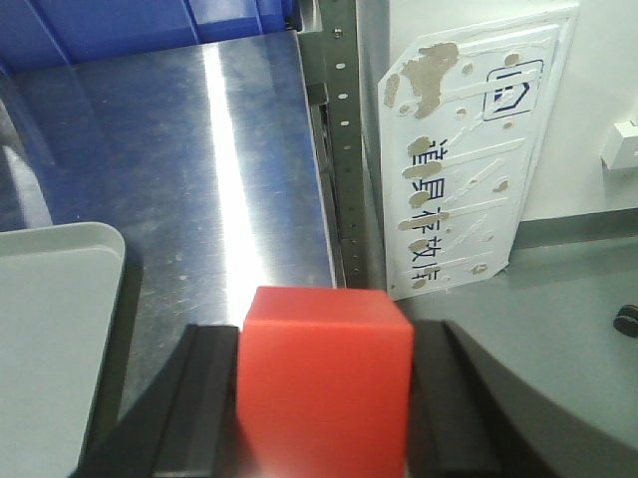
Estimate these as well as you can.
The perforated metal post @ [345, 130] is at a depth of 80 cm.
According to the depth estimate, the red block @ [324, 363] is 9 cm from the camera.
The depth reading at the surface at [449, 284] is 116 cm.
